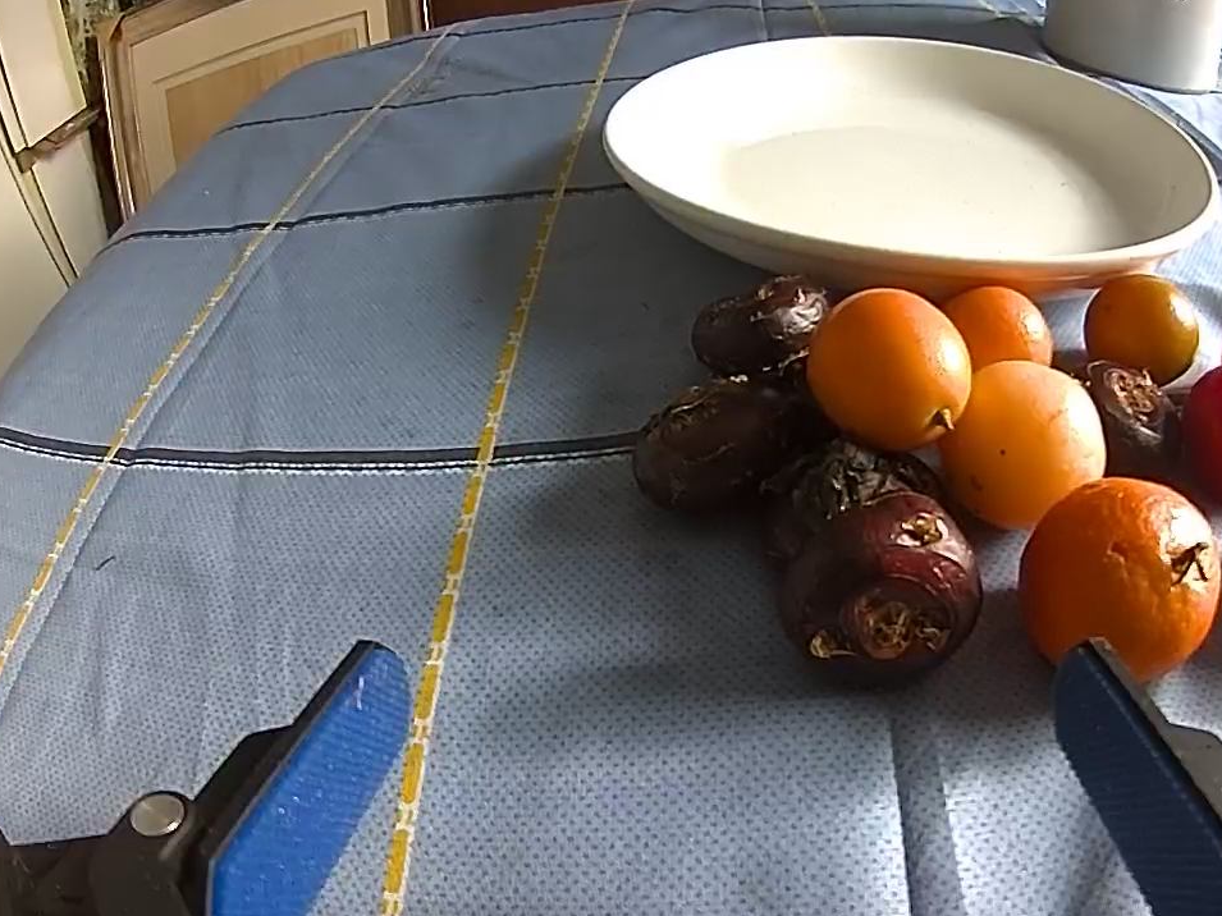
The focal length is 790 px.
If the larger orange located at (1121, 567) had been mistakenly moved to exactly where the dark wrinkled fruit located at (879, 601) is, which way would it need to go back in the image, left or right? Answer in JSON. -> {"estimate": "right"}
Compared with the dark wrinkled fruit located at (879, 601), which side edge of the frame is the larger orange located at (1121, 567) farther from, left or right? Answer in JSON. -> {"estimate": "left"}
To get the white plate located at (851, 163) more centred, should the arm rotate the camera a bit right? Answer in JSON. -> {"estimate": "yes"}
